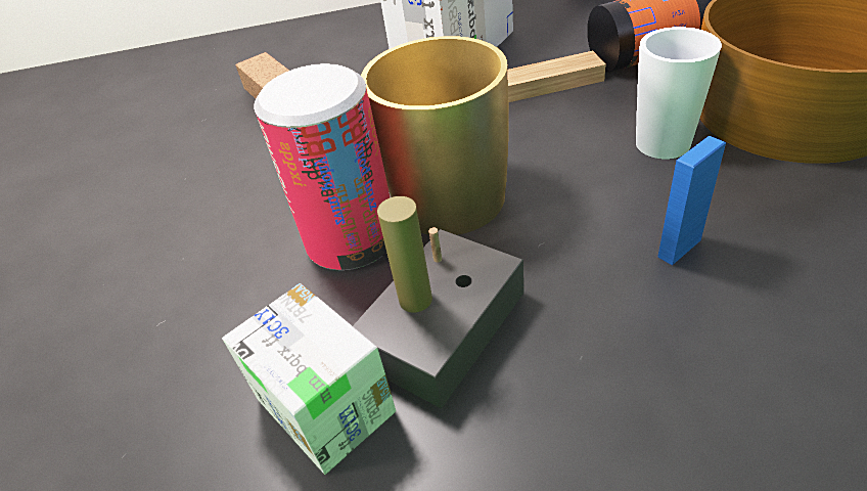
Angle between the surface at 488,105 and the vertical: 0 degrees
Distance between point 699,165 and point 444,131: 14.5 cm
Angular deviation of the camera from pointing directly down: 47 degrees
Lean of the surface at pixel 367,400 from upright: 0 degrees
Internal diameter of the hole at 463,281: 1.0 cm
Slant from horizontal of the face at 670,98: 86 degrees
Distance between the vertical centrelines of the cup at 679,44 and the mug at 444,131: 17.4 cm
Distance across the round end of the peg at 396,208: 1.9 cm
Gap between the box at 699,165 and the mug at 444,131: 10.8 cm
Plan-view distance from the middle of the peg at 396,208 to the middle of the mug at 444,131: 12.6 cm
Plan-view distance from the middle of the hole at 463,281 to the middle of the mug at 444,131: 11.4 cm
